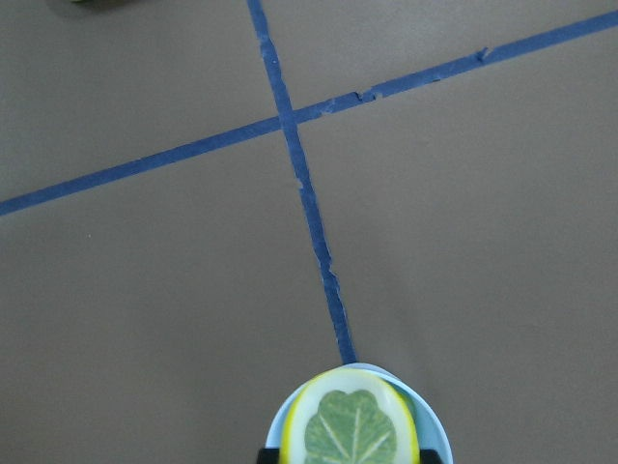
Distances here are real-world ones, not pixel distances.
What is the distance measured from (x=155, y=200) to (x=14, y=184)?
110mm

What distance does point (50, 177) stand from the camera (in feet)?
1.031

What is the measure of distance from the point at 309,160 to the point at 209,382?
0.505ft

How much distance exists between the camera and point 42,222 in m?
0.311

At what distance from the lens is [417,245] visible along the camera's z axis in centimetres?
27.3

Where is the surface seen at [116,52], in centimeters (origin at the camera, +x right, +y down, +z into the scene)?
(-13.9, -12.8, 32.0)

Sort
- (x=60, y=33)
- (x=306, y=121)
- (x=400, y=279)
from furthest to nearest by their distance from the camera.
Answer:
(x=60, y=33) → (x=306, y=121) → (x=400, y=279)

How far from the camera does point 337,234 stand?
0.281 metres

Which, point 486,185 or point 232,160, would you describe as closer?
point 486,185

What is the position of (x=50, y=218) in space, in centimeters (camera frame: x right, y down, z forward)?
(-18.0, -0.8, 31.0)

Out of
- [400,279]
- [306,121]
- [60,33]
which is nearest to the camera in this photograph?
[400,279]

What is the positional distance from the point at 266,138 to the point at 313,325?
0.410ft

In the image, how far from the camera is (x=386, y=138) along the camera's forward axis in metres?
0.284

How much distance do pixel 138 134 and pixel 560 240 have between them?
0.917 feet

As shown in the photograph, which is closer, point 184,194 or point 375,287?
point 375,287

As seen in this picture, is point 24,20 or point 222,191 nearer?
point 222,191

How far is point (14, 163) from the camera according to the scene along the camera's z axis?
32.0 cm

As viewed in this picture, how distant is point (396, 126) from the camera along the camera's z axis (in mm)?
285

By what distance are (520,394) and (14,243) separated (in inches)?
13.48

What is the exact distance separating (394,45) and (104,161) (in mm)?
212

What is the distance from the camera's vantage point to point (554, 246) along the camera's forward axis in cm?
26.2

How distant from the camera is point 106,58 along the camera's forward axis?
1.052ft

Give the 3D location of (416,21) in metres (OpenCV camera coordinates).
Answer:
(0.070, -0.137, 0.292)
